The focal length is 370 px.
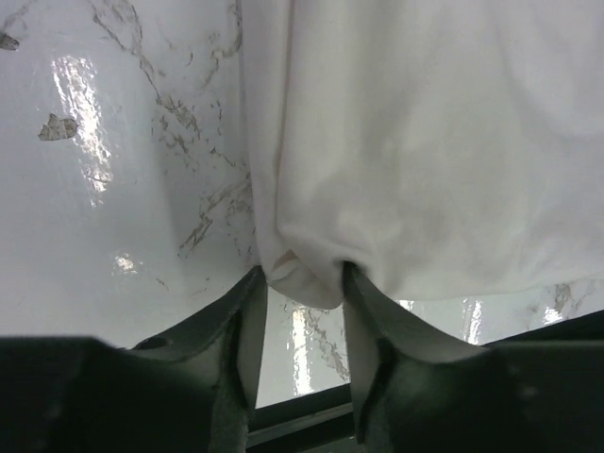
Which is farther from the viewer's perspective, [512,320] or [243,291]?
[512,320]

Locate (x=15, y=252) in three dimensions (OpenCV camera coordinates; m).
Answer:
(-0.096, 0.008, 0.120)

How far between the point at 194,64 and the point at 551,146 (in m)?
0.152

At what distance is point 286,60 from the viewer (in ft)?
0.393

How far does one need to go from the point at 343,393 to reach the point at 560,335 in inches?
6.11

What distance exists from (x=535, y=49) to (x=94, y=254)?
18.2cm

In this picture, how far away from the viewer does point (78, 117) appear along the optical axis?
0.111 m

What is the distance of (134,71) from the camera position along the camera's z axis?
111 mm

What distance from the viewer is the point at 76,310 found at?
0.134m

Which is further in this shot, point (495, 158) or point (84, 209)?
point (495, 158)

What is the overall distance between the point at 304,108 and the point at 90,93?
0.066 metres

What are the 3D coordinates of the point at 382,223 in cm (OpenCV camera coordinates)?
(3.0, -0.2, 14.7)

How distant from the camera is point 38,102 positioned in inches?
4.21

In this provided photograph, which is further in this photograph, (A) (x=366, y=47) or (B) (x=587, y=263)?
(B) (x=587, y=263)

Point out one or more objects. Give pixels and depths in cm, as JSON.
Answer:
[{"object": "shirt", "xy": [425, 142], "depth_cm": 14.0}]

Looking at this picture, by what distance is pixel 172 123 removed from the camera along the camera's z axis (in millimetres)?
120

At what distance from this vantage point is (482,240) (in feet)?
0.533

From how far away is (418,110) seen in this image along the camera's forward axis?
0.135 m
